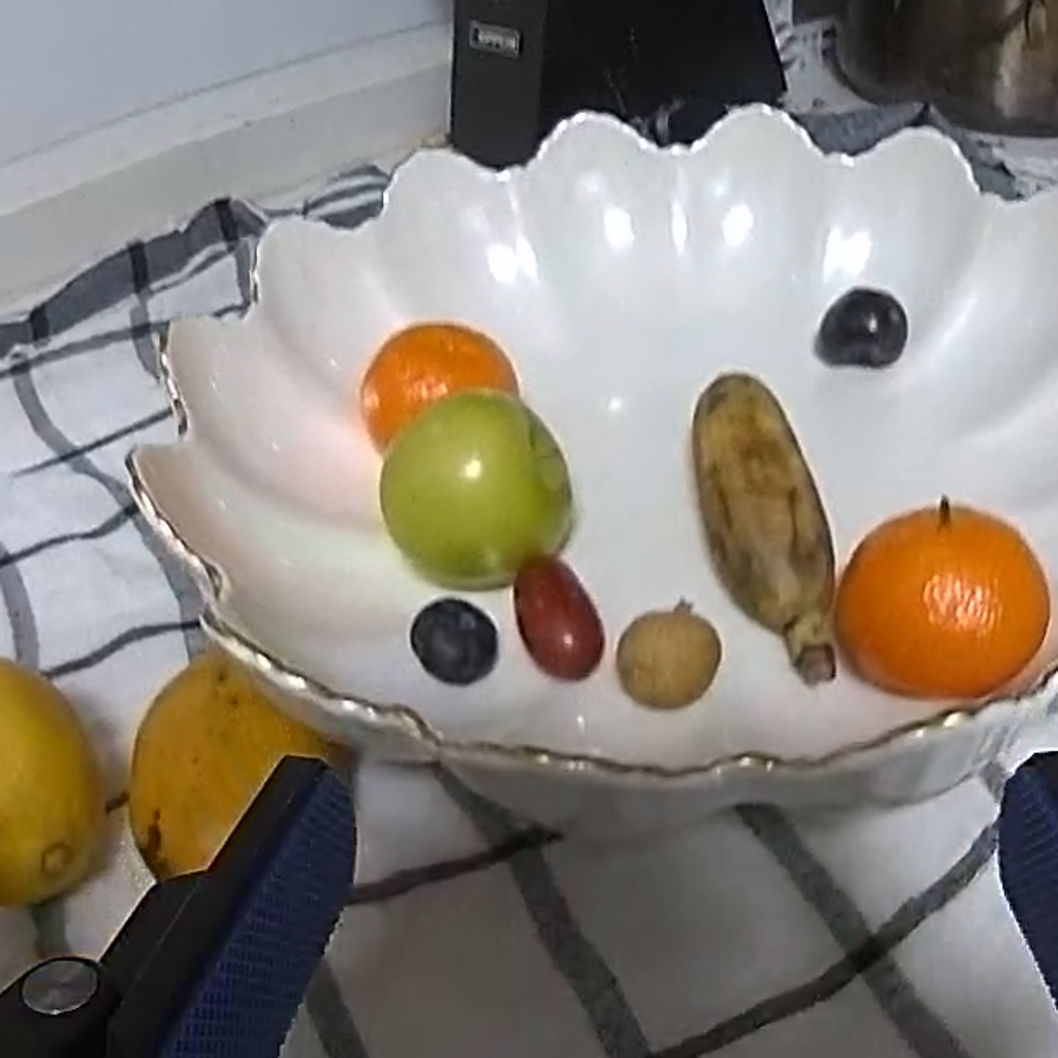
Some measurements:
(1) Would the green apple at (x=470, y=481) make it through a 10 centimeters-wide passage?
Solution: yep
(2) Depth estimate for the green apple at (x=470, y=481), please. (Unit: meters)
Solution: approx. 0.251 meters
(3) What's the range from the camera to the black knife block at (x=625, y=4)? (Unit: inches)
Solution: approx. 18.6 inches
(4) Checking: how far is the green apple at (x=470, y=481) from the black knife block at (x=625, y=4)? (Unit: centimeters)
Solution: approx. 31.8 centimeters
